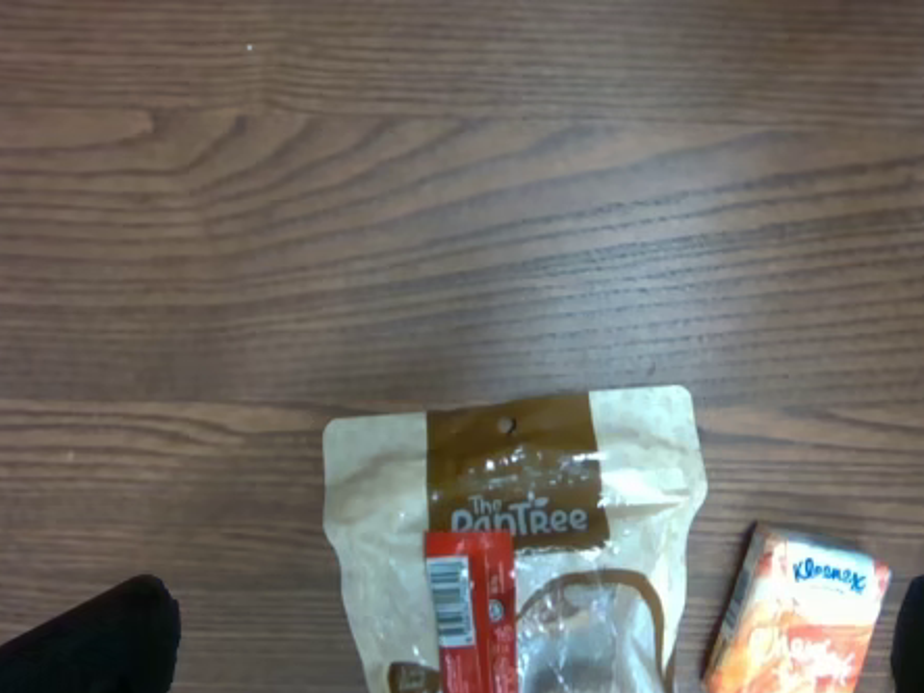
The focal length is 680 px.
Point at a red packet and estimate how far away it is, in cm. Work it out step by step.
Pixel: (469, 558)
Opposite edges: (439, 642), (514, 639)
Apparent size = √((514 − 439)² + (642 − 639)²) = 75 px
Real size ≈ 2.8 cm
Depth = focal length × real size ÷ apparent size = 680 × 2.8 ÷ 75 = 25.4 cm
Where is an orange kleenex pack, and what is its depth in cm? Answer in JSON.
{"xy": [810, 585], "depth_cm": 26.4}
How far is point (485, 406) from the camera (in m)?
0.287
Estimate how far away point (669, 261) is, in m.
0.289
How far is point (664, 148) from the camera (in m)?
0.288
